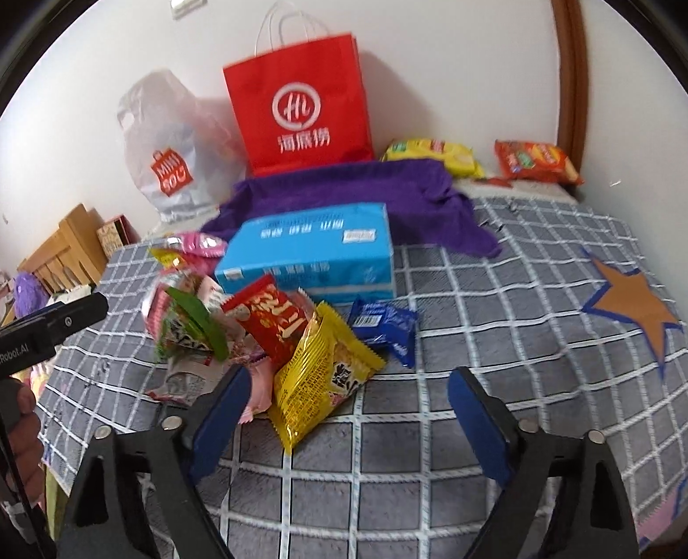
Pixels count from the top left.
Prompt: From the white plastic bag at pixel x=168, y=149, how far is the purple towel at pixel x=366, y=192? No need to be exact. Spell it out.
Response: three hundred seventy-seven millimetres

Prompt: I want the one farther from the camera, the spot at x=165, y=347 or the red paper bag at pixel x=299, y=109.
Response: the red paper bag at pixel x=299, y=109

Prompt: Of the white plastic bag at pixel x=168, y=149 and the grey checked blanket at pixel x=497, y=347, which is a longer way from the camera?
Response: the white plastic bag

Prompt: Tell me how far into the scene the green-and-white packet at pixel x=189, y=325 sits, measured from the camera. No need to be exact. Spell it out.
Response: one hundred seventy-nine millimetres

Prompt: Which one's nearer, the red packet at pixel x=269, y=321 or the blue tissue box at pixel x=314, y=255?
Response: the red packet

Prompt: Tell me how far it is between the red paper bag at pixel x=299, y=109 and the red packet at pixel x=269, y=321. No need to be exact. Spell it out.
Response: three hundred seventy-seven millimetres

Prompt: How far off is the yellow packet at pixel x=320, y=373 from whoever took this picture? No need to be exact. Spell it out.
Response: one hundred fifty-one millimetres

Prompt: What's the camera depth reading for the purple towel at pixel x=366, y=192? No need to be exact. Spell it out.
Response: four hundred six millimetres

